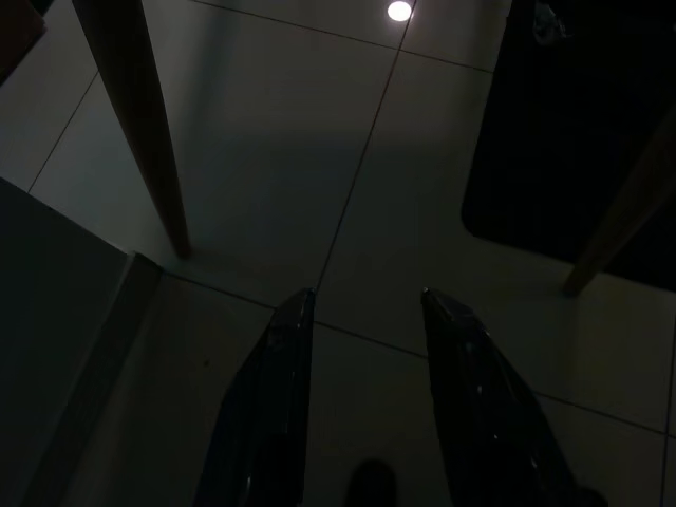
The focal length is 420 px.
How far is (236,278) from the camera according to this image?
2.477 feet

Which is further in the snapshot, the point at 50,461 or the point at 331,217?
the point at 331,217

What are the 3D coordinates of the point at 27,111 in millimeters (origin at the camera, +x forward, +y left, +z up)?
(845, 627, 293)

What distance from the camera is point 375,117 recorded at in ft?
2.74

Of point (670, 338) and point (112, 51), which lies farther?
point (670, 338)

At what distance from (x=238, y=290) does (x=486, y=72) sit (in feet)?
2.15

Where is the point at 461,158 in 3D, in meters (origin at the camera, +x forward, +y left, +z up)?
(0.809, -0.237, 0.186)

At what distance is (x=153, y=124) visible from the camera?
427 mm

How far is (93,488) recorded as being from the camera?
2.170 feet

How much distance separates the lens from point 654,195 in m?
0.46

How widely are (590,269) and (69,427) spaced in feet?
2.71

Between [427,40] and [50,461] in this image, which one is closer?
[50,461]

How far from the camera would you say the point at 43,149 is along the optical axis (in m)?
0.82

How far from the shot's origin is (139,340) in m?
0.72

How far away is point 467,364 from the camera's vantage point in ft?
0.26

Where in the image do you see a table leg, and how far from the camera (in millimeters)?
(138, 117), 408 millimeters

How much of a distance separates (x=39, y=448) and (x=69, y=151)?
54.2 cm

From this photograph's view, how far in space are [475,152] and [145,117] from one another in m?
0.61
